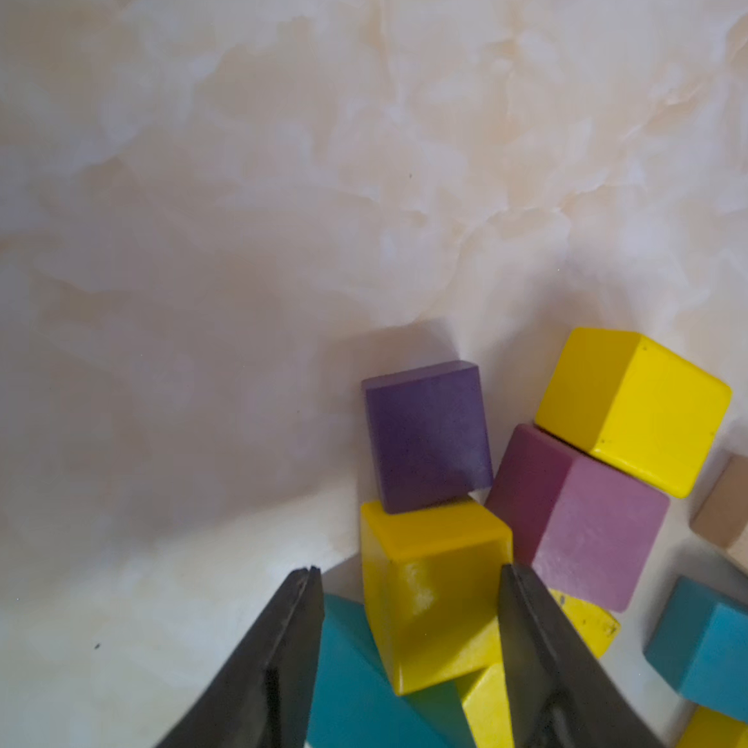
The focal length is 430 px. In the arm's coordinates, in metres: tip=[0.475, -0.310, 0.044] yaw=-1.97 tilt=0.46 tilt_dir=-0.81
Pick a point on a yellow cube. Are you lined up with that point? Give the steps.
Yellow cube: pixel (433, 603)
Going straight down, the gripper lands at: (405, 594)
Gap right in the picture ~ 0.005 m
Gap up in the picture ~ 0.000 m
Picture right, in the arm's axes = (cos(yaw), sin(yaw)) = (cos(-1.97), sin(-1.97)) = (-0.389, -0.921)
Picture up, in the arm's axes = (-sin(yaw), cos(yaw)) = (0.921, -0.389)
Move = gap right * picture right + gap up * picture up = 0.005 * (-0.389, -0.921) + 0.000 * (0.921, -0.389) = (-0.002, -0.005) m
New position = tip + move = (0.475, -0.310) + (-0.002, -0.005) = (0.473, -0.315) m
Distance to move = sqrt((-0.002)**2 + (-0.005)**2) = 0.005 m
Lined up (within 0.02 m)? 0.005 < 0.02, so yes
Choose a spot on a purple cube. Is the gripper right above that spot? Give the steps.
Purple cube: pixel (424, 442)
Going straight down, the gripper lands at: (405, 594)
Gap right in the picture ~ 0.008 m
Gap up in the picture ~ 0.028 m
Picture right, in the arm's axes = (cos(yaw), sin(yaw)) = (cos(-1.97), sin(-1.97)) = (-0.389, -0.921)
Picture up, in the arm's axes = (-sin(yaw), cos(yaw)) = (0.921, -0.389)
Move = gap right * picture right + gap up * picture up = 0.008 * (-0.389, -0.921) + 0.028 * (0.921, -0.389) = (0.023, -0.018) m
New position = tip + move = (0.475, -0.310) + (0.023, -0.018) = (0.498, -0.328) m
Distance to move = sqrt(0.023**2 + (-0.018)**2) = 0.029 m
Lined up (within 0.02 m)? 0.029 >= 0.02, so no
